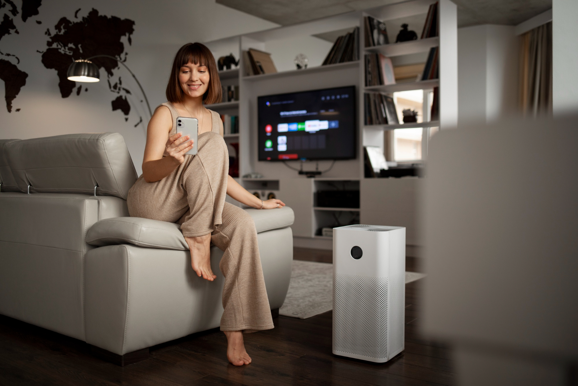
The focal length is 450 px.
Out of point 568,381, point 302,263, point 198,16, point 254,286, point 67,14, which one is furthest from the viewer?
point 198,16

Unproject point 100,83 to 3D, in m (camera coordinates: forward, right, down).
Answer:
(4.66, -1.95, -1.12)

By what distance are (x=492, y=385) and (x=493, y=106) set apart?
0.21 metres

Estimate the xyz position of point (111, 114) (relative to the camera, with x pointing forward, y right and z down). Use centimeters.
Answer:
(479, -188, -83)

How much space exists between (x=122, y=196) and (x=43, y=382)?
678mm

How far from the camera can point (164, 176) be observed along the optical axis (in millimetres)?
1595

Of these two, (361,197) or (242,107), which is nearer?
(361,197)

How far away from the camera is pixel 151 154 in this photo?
1.66 m

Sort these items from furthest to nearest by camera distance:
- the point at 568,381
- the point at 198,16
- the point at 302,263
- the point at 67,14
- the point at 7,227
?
1. the point at 198,16
2. the point at 67,14
3. the point at 302,263
4. the point at 7,227
5. the point at 568,381

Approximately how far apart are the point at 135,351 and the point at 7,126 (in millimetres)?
3293

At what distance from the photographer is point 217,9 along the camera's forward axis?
19.1 feet

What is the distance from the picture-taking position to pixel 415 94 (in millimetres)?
7359

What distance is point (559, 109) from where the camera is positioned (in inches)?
12.2

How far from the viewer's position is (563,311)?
32 centimetres

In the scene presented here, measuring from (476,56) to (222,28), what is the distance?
138 inches

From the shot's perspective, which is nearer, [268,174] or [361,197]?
[361,197]

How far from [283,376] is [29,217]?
122 centimetres

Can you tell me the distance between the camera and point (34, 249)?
1795mm

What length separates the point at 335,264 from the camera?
1580mm

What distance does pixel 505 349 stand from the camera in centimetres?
34

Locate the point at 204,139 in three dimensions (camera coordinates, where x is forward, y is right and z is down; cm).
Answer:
(162, -30, -19)

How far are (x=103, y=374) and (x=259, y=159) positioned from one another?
3.80 meters

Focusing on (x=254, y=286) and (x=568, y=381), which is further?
(x=254, y=286)
